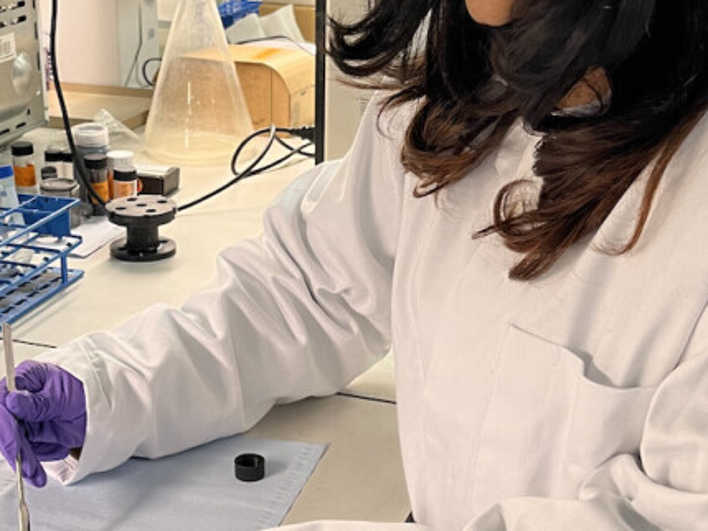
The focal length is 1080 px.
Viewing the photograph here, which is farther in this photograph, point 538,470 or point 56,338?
point 56,338

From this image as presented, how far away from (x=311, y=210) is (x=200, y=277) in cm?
37

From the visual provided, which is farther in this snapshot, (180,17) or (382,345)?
(180,17)

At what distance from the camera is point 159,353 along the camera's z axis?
1121 millimetres

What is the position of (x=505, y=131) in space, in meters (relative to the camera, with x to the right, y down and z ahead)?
(0.14, -0.12, 0.99)

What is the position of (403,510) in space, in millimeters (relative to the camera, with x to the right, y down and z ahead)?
(47, 233, 1037)

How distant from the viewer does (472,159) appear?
1.00 m

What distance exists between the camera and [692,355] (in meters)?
0.76

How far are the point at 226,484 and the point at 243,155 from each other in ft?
3.57

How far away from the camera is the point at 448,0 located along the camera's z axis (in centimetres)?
106

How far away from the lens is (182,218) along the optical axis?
1.75 metres

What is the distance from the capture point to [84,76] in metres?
2.37

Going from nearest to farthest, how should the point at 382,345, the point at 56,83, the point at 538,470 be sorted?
the point at 538,470 < the point at 382,345 < the point at 56,83

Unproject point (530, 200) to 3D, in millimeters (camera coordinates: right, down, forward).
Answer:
(153, -57, 936)

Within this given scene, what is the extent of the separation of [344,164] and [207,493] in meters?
0.39

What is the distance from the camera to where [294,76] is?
2.22 metres

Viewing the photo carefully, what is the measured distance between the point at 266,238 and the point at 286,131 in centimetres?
95

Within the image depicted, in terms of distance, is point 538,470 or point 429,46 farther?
point 429,46

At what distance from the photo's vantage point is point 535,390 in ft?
2.87

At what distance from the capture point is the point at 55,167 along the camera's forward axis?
5.80ft

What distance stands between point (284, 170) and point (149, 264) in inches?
19.0

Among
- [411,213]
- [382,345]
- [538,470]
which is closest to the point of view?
[538,470]

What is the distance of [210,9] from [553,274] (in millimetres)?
1311
